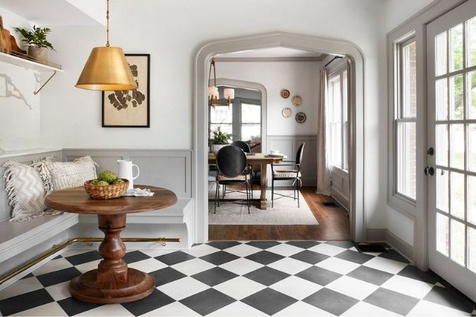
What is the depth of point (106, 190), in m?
2.81
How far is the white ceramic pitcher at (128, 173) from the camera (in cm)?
312.1
